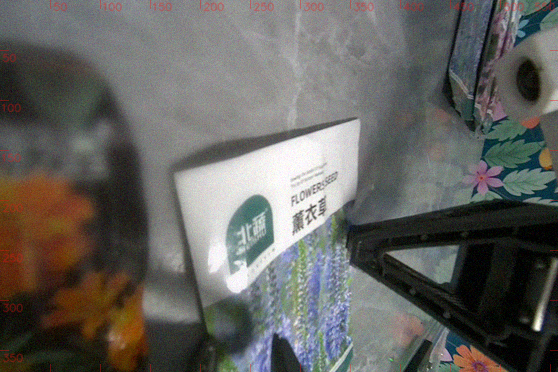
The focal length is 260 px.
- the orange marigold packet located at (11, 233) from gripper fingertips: 79 millimetres.
